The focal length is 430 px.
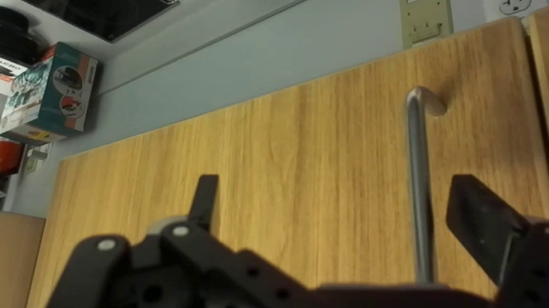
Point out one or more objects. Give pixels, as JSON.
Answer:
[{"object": "wooden cabinet door", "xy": [281, 159]}, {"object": "metal bar handle", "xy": [420, 176]}]

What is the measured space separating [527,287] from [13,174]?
1689mm

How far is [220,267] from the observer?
9.3 cm

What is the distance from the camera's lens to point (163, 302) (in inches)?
4.60

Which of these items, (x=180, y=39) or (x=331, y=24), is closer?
(x=331, y=24)

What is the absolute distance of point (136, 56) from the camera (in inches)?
44.41

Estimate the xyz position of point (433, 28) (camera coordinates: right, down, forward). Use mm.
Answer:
(223, -178, 605)

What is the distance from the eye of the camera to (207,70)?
3.009ft

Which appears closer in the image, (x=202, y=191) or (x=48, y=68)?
(x=202, y=191)

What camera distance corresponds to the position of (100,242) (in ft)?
0.348

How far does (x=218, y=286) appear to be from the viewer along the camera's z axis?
0.092m

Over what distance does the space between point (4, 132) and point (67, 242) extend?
102.4 cm

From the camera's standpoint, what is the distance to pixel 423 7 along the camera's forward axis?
0.623 meters

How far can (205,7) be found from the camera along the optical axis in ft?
3.191

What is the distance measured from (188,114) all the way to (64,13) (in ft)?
1.519

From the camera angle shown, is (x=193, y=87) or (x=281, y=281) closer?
(x=281, y=281)

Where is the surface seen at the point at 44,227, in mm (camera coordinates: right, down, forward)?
(-246, 79, 443)

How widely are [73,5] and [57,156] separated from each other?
510 millimetres
